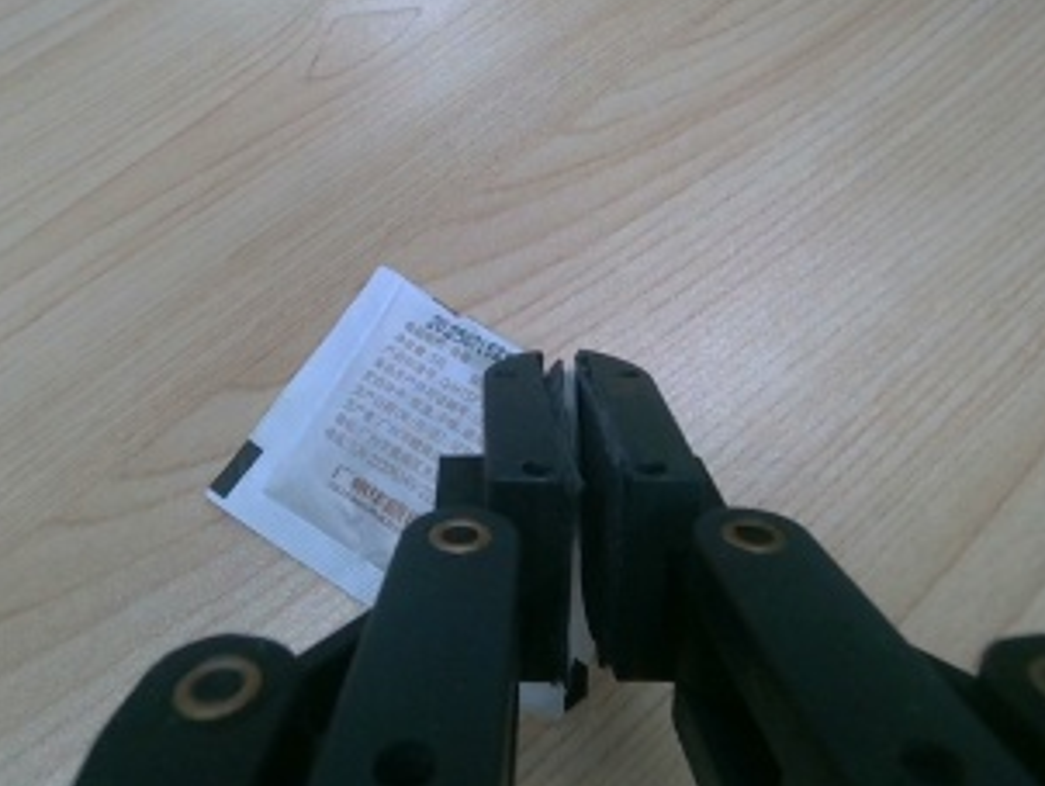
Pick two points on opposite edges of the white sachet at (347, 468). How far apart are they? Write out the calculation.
True size ≈ 5.0 cm
Edges: (285, 552), (458, 318)
Size in pixels = √((458 - 285)² + (552 - 318)²) = 291 px
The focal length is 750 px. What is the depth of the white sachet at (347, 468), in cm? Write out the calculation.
Distance from the camera = focal length × true size / size in pixels = 750 × 5.0 / 291 = 12.9 cm
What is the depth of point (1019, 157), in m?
0.145
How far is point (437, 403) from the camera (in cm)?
12.9
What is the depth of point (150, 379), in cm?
13.4
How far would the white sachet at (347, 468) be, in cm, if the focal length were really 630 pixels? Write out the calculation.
Distance from the camera = focal length × true size / size in pixels = 630 × 5.0 / 291 = 10.8 cm
